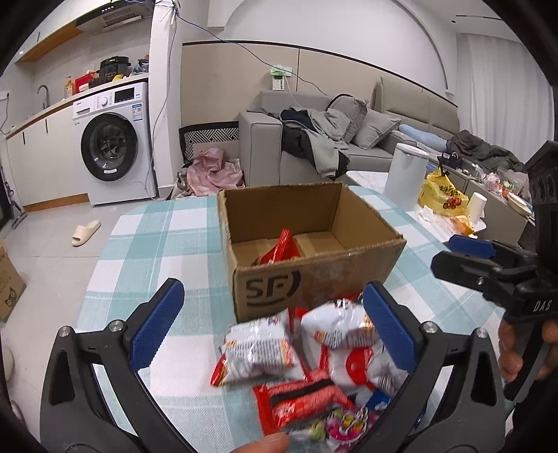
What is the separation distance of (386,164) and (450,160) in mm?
669

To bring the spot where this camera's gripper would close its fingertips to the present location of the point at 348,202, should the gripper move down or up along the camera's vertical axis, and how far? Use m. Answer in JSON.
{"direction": "up", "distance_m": 0.064}

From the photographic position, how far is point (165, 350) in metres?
0.223

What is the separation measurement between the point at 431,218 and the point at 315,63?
1971 mm

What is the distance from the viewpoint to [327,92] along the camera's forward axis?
6.600 ft

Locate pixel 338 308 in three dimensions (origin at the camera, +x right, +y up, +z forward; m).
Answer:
(0.072, -0.100, 0.215)

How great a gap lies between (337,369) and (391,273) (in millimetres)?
247

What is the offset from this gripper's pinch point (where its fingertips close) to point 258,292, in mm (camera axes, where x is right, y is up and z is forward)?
(-16, -48, 100)

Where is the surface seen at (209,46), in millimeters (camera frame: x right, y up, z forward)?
(-616, 1662, 1516)

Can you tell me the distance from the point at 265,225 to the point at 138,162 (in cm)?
159.0

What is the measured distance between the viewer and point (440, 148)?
1933mm

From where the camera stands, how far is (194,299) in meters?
0.308

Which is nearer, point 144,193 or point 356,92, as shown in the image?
point 144,193

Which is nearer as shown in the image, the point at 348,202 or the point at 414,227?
the point at 348,202

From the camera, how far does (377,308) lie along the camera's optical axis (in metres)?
0.090

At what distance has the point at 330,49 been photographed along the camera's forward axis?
1.768 meters

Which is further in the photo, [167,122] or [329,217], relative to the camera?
[167,122]

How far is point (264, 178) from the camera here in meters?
1.615

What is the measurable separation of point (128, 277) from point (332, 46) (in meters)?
2.644

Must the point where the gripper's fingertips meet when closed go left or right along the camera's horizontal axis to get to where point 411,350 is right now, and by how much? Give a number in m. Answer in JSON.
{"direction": "right", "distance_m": 0.051}

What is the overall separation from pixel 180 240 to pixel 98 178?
1653 mm

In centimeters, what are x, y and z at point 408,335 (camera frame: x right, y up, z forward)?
(5.1, -4.5, 6.0)

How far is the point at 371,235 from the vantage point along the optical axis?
32.7 cm

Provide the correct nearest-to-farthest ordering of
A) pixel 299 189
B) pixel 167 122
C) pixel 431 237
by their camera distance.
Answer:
pixel 299 189, pixel 431 237, pixel 167 122

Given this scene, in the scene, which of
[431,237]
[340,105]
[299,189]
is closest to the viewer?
[299,189]

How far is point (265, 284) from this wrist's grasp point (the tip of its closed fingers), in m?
0.101

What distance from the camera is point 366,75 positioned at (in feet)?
6.460
